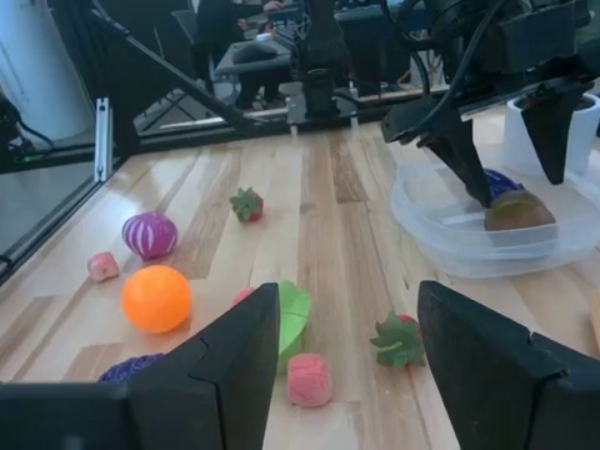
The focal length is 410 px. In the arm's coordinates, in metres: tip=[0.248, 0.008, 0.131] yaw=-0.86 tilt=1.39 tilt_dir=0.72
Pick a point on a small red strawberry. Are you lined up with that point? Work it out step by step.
Small red strawberry: pixel (248, 201)
Going straight down, the gripper lands: below the picture
Offset right in the picture ≈ -0.095 m
Offset up in the picture ≈ 0.325 m
Picture right, in the arm's axes = (cos(yaw), sin(yaw)) = (cos(-0.86), sin(-0.86)) = (0.652, -0.758)
Picture up, in the arm's axes = (-sin(yaw), cos(yaw)) = (0.758, 0.652)
Move = offset right × picture right + offset up × picture up = -0.095 × (0.652, -0.758) + 0.325 × (0.758, 0.652) = (0.184, 0.284) m
Target = tip + move = (0.248, 0.008) + (0.184, 0.284) = (0.432, 0.292) m
Length of the move = √(0.184² + 0.284²) = 0.338 m
Lined up (within 0.02 m)? 0.338 ≥ 0.02, so no
